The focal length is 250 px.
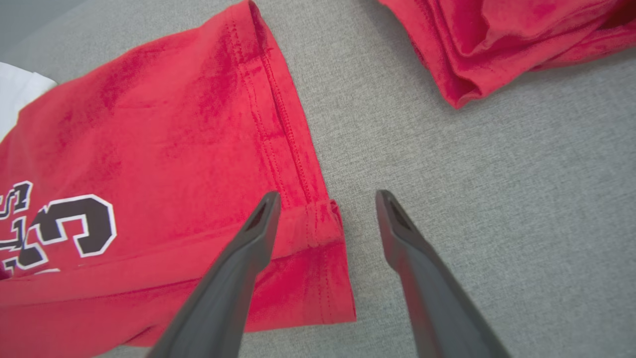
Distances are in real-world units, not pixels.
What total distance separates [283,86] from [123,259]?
15.7 cm

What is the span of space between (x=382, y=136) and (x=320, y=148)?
0.041 m

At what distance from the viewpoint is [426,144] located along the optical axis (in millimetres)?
151

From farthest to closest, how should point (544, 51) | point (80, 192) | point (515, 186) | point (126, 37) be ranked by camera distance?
1. point (126, 37)
2. point (80, 192)
3. point (515, 186)
4. point (544, 51)

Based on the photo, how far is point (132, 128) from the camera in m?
0.176

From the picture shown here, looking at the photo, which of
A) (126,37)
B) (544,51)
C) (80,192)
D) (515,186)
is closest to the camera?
(544,51)

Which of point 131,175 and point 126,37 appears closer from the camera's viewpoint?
point 131,175

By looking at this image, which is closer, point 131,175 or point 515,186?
point 515,186

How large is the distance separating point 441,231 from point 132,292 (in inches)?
7.75

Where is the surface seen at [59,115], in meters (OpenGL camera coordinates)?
(-0.190, 0.046, -0.171)

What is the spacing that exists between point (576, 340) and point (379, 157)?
15.4 cm

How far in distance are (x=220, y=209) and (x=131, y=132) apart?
0.092m

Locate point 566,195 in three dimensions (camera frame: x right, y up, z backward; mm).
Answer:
(143, -10, -134)

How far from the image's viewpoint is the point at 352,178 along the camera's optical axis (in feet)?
0.508

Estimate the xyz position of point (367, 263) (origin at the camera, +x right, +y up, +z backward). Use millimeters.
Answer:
(30, -51, -146)

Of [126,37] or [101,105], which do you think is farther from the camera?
[126,37]

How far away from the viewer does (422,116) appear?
0.155 m

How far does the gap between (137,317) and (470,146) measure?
233 mm

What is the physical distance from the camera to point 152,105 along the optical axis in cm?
17.2

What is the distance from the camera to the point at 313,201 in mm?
153

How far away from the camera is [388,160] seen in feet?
0.503

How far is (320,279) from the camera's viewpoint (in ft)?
0.454

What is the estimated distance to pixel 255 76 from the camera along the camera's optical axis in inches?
6.80
